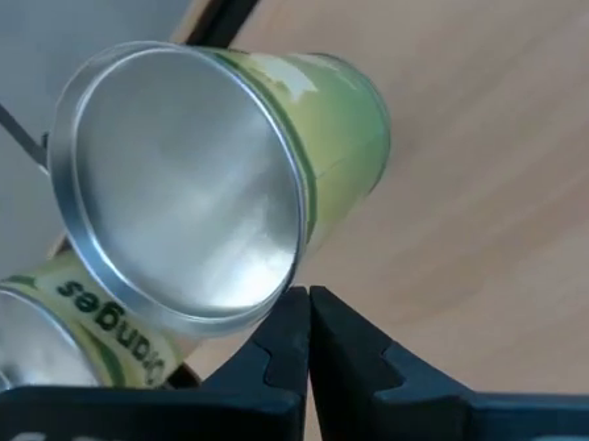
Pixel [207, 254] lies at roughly 13 centimetres from the camera.
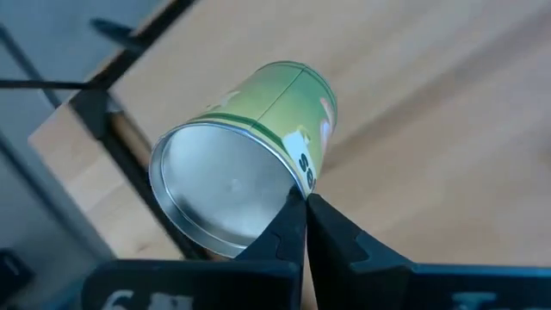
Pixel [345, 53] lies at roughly 26 centimetres from the camera.
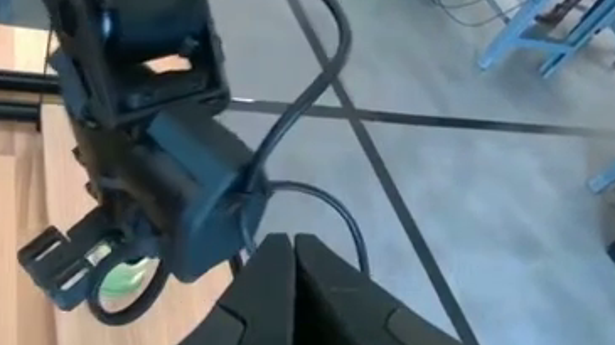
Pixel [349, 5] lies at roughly 329 centimetres from the camera.
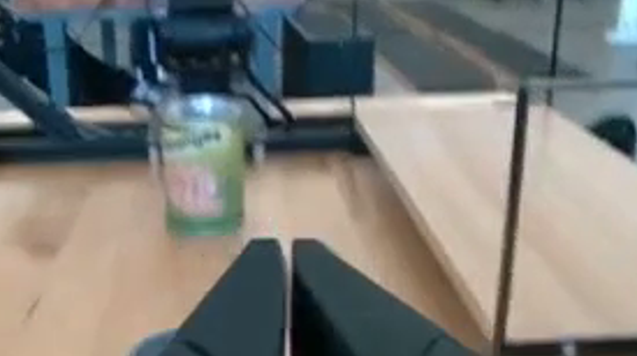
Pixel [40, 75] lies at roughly 202 centimetres from the camera.
